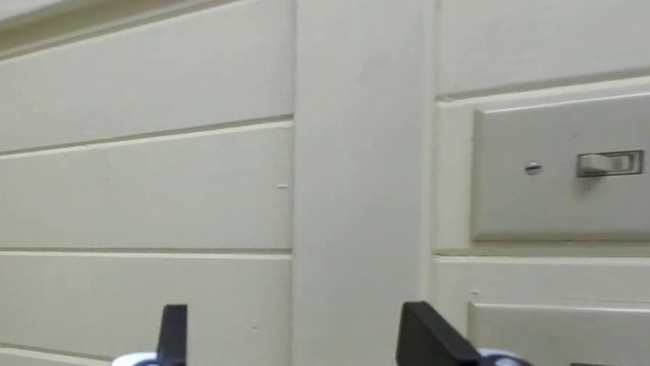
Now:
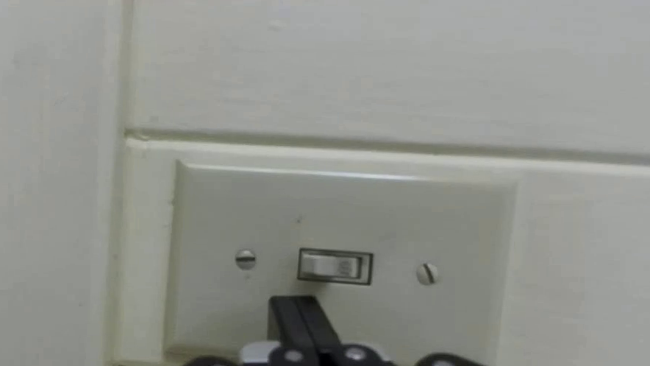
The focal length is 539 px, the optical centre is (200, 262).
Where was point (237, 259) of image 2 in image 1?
[526, 169]
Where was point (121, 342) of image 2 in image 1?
[438, 237]
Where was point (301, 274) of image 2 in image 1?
[580, 173]
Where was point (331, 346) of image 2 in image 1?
on the gripper
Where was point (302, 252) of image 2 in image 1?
[580, 157]
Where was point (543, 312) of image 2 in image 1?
out of view
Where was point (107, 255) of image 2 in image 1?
[429, 177]
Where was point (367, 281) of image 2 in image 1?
[638, 171]
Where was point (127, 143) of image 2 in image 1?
[437, 105]
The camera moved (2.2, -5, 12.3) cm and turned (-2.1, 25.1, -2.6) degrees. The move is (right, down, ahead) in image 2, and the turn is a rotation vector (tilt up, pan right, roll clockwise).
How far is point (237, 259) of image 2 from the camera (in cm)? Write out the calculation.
In image 1: (526, 169)
Lens distortion: small
With the camera's turn undone = (526, 169) rotated by (2.1, -25.1, 2.6) degrees = (262, 171)
Shift in y = 171 - 259 = -88 px
Pixels from centre = 171 - 262 = -91 px
Depth = (focal length * move down - pixels from centre * move ahead) / shift = (539 * (-5) - (-91) * 12.3) / (-88) = (-2695 - (-1119.3)) / (-88) = -1575.7 / (-88) = 17.9 cm
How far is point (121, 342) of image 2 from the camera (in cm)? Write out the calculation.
In image 1: (438, 237)
Lens distortion: small
With the camera's turn undone = (438, 237) rotated by (2.1, -25.1, 2.6) degrees = (189, 225)
Shift in y = 225 - 342 = -117 px
Pixels from centre = 225 - 262 = -37 px
Depth = (focal length * move down - pixels from centre * move ahead) / shift = (539 * (-5) - (-37) * 12.3) / (-117) = (-2695 - (-455.1)) / (-117) = -2239.9 / (-117) = 19.1 cm
